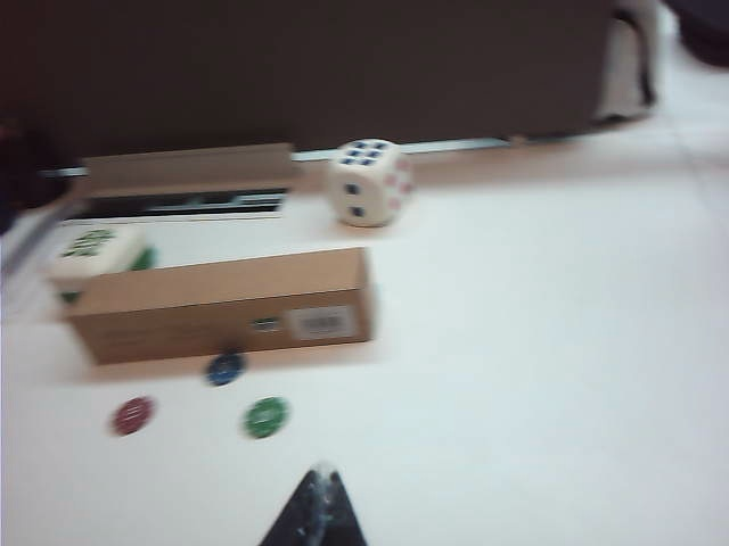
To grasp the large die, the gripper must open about 0.11 metres.
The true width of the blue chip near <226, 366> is 0.04 metres.
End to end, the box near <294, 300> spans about 0.29 metres.
